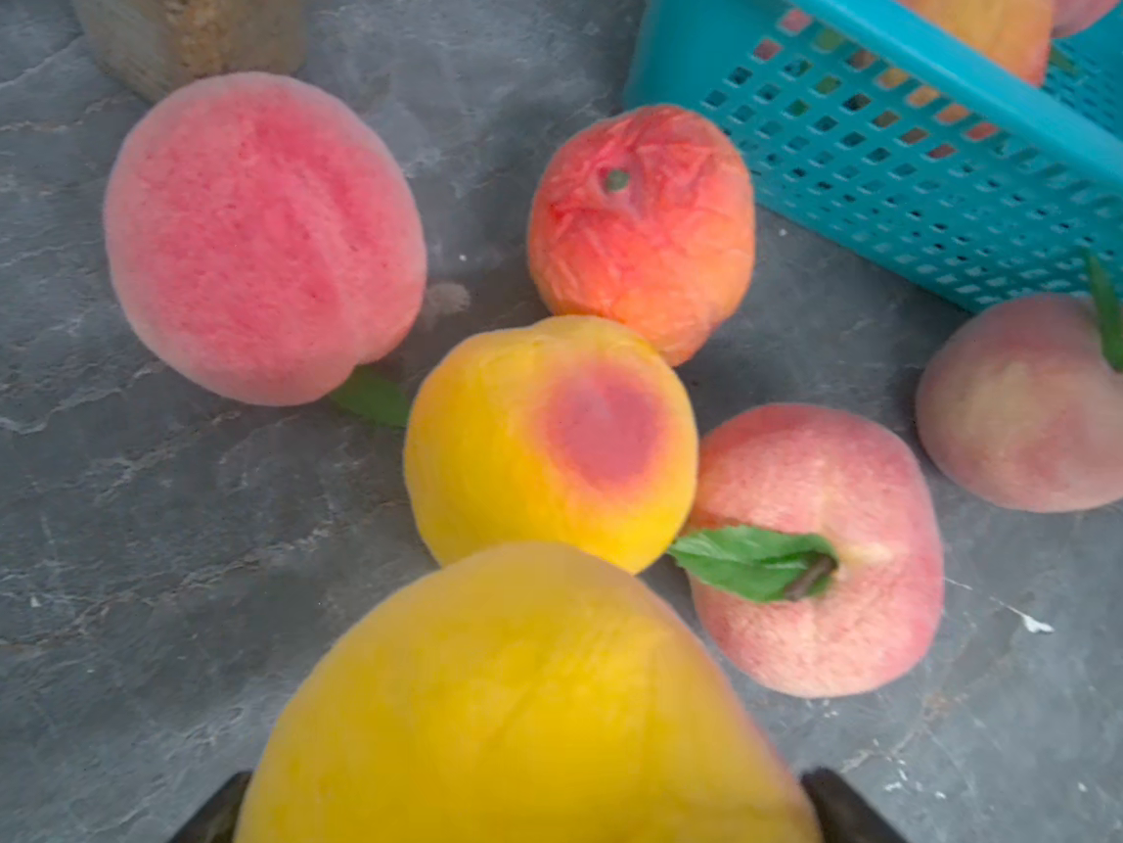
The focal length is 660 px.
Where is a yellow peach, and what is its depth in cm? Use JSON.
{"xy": [531, 800], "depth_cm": 6.7}
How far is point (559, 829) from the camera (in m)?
0.066
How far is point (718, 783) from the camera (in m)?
0.073
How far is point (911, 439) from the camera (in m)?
0.269
